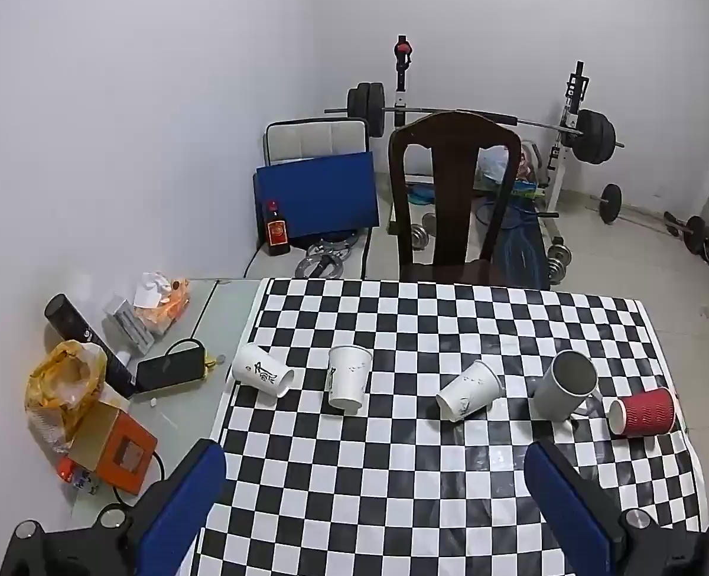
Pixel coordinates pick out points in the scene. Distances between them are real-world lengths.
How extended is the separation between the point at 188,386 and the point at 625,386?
0.811 m

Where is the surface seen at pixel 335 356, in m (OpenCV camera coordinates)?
(-0.030, 0.105, 0.554)

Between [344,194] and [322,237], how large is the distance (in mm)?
183

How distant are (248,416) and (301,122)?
1.090 meters

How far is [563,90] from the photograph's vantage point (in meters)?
1.700

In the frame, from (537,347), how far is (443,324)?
0.183m

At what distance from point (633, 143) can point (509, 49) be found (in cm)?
106.8

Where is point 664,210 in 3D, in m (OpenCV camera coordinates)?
(2.394, -0.719, 2.036)

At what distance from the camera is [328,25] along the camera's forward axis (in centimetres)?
168.0

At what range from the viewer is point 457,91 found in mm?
1872

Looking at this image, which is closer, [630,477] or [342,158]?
[630,477]

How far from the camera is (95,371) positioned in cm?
43.6

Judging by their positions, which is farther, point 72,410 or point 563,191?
point 563,191

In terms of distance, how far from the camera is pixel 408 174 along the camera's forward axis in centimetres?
231.7

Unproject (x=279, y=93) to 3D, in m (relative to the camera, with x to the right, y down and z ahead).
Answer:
(-0.314, -0.810, 1.329)

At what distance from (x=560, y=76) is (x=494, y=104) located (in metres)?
0.475

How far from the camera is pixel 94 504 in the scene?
42.6cm

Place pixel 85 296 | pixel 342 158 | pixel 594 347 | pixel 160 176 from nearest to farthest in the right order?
1. pixel 85 296
2. pixel 594 347
3. pixel 160 176
4. pixel 342 158

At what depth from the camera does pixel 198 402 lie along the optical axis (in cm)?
57.6

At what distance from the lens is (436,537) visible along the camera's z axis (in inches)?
15.52

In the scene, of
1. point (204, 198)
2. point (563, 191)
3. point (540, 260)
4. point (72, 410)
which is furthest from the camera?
point (563, 191)

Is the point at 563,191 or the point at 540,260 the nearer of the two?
the point at 540,260

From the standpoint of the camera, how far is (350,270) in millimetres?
1209
